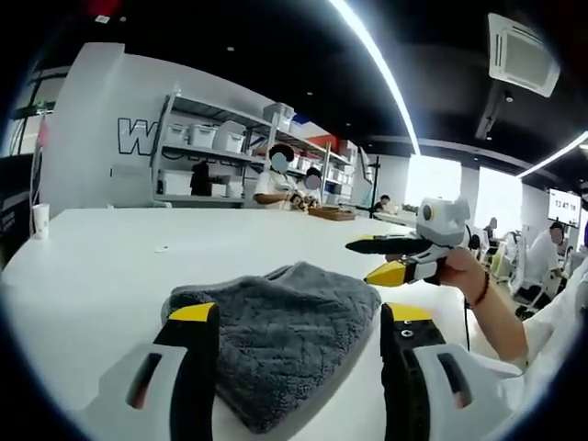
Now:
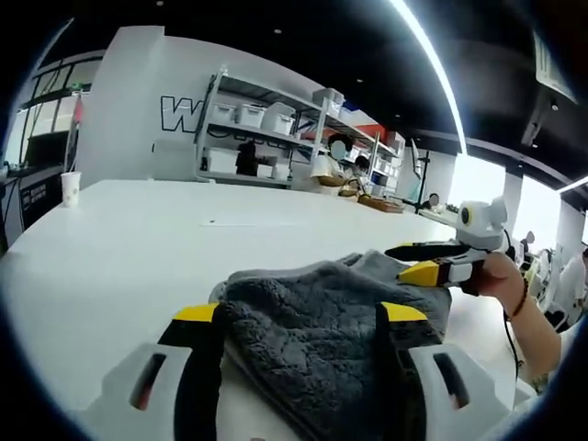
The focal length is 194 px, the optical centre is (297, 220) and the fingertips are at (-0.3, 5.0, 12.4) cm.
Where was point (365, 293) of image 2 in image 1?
[278, 299]
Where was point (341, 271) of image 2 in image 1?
[258, 283]
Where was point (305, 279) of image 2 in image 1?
[228, 291]
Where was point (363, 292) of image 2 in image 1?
[276, 299]
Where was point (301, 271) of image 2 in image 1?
[226, 284]
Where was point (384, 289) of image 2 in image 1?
[294, 295]
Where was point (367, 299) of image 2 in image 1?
[279, 304]
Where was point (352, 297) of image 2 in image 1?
[266, 302]
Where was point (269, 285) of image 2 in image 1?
[197, 296]
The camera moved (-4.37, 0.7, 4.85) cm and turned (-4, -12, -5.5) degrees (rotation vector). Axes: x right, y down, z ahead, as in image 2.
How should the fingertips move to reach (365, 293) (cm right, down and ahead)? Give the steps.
Match in image 1: (278, 299)
Lens distortion: too large to triangulate
Depth ≈ 15.2 cm
Right of the camera ≈ 5.9 cm
Down from the camera ≈ 6.3 cm
Offset = (right, down, depth) - fingertips = (5.9, 6.3, 15.2) - (-0.3, 5.0, 12.4) = (6.2, 1.3, 2.8) cm
Between the fingers? no
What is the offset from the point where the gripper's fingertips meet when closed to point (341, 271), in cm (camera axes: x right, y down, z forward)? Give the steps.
Match in image 1: (258, 283)
Lens distortion: too large to triangulate
Depth ≈ 17.0 cm
Right of the camera ≈ 4.0 cm
Down from the camera ≈ 4.7 cm
Offset = (right, down, depth) - fingertips = (4.0, 4.7, 17.0) - (-0.3, 5.0, 12.4) = (4.3, -0.3, 4.6) cm
Between the fingers? no
